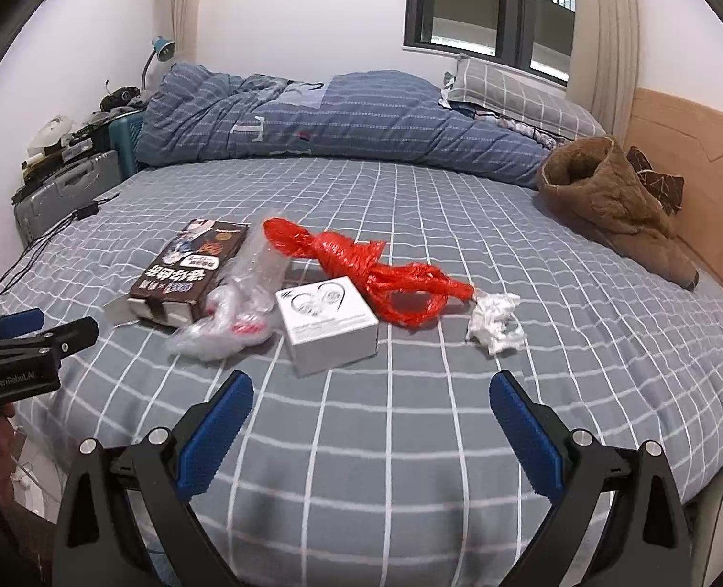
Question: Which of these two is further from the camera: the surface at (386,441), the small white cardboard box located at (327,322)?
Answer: small white cardboard box located at (327,322)

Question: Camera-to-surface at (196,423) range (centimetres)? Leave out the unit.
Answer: 7.3

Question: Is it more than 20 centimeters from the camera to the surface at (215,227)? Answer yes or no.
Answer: yes

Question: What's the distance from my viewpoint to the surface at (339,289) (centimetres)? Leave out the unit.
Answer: 26.2

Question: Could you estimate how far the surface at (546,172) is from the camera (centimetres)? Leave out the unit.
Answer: 58.4

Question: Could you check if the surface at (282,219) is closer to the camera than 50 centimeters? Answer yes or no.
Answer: yes

